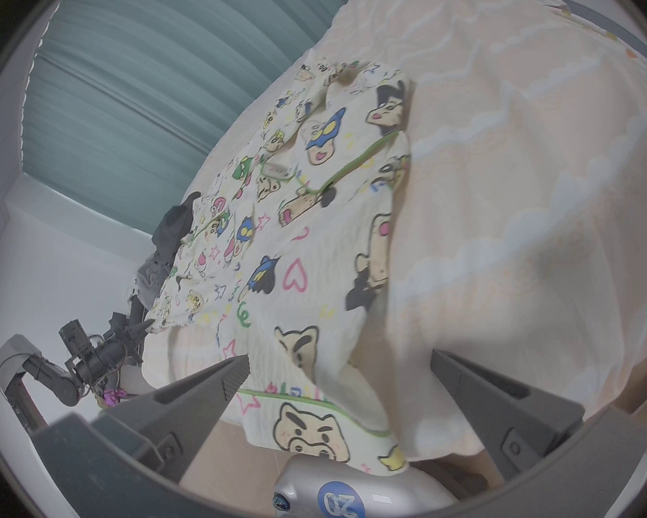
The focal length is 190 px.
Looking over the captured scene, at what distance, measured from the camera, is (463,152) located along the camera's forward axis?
0.294 feet

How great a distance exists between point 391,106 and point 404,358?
0.174 meters

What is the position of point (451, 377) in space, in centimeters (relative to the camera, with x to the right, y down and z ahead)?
(4.9, 4.6, 5.9)

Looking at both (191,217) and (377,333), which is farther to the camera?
(191,217)

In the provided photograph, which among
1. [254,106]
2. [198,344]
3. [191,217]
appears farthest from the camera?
[254,106]

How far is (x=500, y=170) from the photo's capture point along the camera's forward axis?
0.237 ft

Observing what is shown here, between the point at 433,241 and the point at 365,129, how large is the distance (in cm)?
10.2

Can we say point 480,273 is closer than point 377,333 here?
Yes

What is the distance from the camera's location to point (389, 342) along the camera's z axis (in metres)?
0.088

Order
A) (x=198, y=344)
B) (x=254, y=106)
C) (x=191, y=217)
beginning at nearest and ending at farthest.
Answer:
(x=198, y=344) → (x=191, y=217) → (x=254, y=106)

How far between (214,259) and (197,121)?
68.29 inches

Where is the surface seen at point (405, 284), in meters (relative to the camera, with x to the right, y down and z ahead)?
(0.041, 0.013, 0.092)

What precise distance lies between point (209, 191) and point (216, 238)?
37.0 cm

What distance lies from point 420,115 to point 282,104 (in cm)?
33.5

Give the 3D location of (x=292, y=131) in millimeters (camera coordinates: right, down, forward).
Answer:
(-44, -173, 234)

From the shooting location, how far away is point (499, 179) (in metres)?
0.072

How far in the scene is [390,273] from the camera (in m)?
0.098

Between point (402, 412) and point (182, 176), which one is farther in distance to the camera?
point (182, 176)

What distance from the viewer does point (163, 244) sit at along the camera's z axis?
533 mm

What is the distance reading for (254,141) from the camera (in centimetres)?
34.4

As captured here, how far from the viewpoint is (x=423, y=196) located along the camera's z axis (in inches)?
3.84

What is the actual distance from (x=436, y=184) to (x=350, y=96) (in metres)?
0.153

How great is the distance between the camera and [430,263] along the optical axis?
0.086 meters
